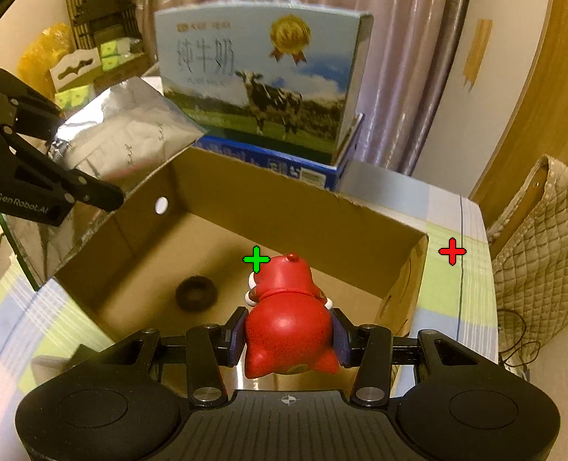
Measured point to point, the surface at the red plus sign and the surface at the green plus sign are 313 millimetres apart.
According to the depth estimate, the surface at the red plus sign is 393 millimetres from the camera.
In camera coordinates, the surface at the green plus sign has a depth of 361 millimetres.
